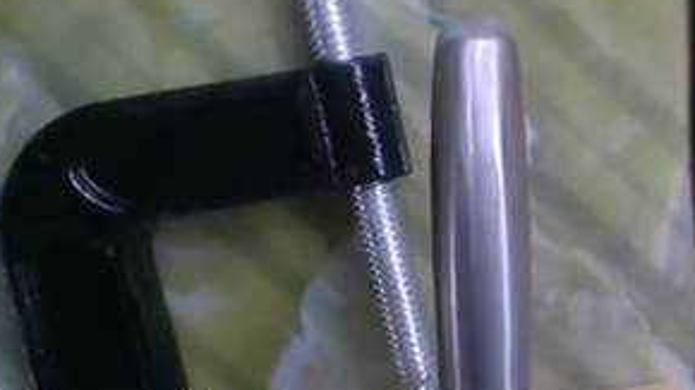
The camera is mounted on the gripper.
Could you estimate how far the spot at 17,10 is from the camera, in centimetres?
I'd say 36.2 centimetres.
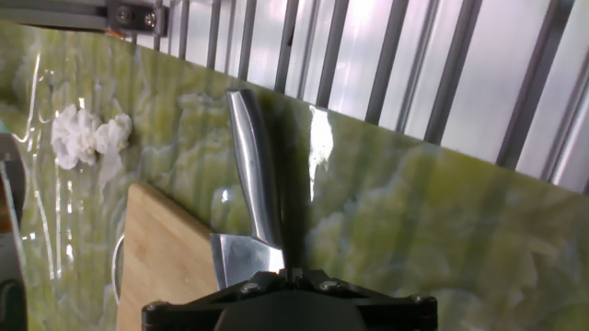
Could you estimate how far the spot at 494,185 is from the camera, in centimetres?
I'd say 21.6 centimetres.
